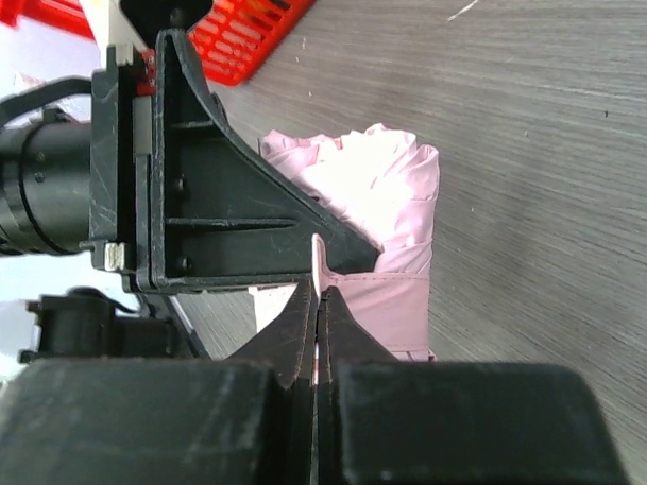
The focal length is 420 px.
**Question:** At which pixel can you see a red basket, and how far away, in cm?
**Answer:** (249, 33), 43.1 centimetres

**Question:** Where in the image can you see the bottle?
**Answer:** Not in view.

**Question:** I'm wondering how far the spot at (180, 342) is from the spot at (301, 316). Answer in cm.
**Answer:** 40.6

